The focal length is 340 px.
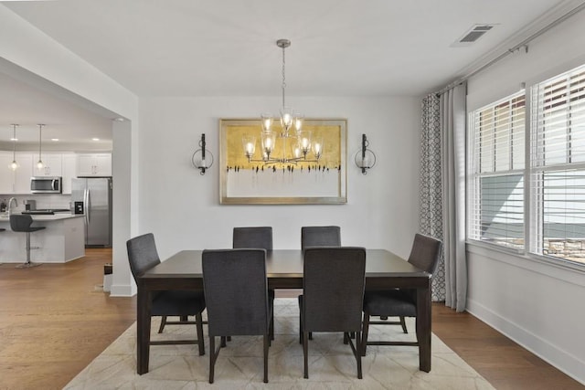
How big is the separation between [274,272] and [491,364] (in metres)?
1.82

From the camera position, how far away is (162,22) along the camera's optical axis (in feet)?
8.29

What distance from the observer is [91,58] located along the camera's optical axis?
3213mm

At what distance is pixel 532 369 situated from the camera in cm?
253

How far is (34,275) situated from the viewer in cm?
538

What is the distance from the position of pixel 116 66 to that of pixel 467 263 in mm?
4279

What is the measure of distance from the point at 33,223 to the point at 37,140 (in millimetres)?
2446

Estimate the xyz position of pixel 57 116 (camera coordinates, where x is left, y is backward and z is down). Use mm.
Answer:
(3695, -5312, -1234)

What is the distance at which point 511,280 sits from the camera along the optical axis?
10.1ft

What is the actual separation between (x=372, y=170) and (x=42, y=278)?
17.1ft

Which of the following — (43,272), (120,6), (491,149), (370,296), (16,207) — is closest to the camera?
(120,6)

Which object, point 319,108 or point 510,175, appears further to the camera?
point 319,108

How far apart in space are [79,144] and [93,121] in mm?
3245

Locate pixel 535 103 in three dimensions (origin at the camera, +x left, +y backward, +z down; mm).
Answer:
(-2015, -2811, -759)

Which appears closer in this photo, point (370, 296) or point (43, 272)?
point (370, 296)

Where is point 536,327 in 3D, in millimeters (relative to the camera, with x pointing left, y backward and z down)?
(-1992, -2768, 1084)

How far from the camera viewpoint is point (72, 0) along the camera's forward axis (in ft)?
7.36

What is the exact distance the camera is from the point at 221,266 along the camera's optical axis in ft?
7.37

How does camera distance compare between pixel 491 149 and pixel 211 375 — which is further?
pixel 491 149

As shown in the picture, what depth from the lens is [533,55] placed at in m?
2.81

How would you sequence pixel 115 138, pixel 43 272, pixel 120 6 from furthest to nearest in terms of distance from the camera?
pixel 43 272
pixel 115 138
pixel 120 6

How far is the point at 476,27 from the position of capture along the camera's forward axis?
8.69 ft

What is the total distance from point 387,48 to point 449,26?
55 cm
